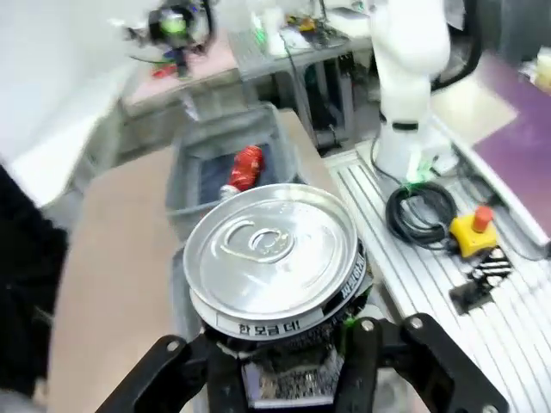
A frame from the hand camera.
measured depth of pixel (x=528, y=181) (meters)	0.529
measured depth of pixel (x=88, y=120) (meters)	1.167
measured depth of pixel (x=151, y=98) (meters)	1.408
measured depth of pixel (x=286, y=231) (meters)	0.111
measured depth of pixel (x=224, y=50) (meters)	1.654
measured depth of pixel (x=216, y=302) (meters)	0.095
